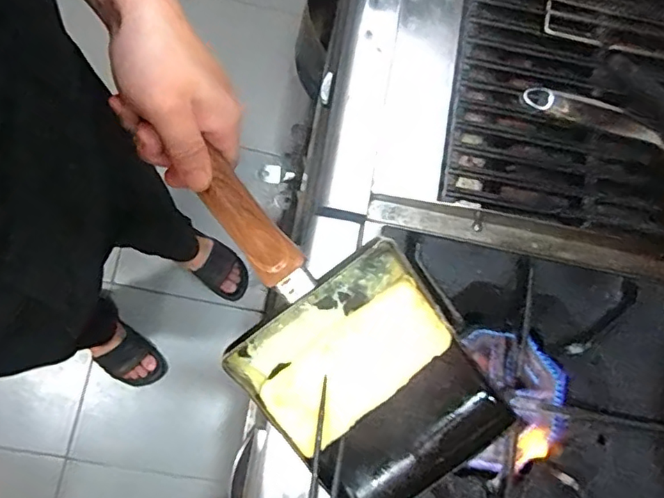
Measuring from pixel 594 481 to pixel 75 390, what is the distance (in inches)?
44.47

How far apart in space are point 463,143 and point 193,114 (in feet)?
1.140

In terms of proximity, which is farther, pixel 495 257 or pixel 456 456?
pixel 495 257

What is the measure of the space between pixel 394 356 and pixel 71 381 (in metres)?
1.093

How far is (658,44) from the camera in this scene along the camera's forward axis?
2.051 ft

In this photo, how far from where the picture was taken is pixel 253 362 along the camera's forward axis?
0.429 m

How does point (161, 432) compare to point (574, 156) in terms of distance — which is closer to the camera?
point (574, 156)

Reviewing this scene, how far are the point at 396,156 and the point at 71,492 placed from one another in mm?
1039

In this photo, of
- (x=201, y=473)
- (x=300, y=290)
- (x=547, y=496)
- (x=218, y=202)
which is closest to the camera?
(x=218, y=202)

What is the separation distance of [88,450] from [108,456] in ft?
0.154

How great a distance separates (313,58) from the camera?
3.709ft

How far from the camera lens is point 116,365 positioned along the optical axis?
1.249 metres

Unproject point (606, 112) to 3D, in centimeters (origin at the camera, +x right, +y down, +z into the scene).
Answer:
(24.3, -12.1, 48.5)

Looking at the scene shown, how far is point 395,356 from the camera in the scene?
43.2 cm

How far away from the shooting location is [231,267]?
1.340 metres

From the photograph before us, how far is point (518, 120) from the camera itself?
0.607 meters

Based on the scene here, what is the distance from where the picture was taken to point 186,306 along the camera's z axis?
4.434 ft

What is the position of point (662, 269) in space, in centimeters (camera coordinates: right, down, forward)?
(38.3, 2.4, 63.5)

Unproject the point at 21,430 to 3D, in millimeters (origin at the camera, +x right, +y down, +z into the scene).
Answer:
(-708, 413, 1250)

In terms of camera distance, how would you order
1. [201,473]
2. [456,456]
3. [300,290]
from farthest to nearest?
[201,473] → [456,456] → [300,290]

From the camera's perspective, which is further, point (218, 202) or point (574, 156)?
point (574, 156)

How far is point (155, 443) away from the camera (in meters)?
1.280

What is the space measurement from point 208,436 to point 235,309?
30.1cm
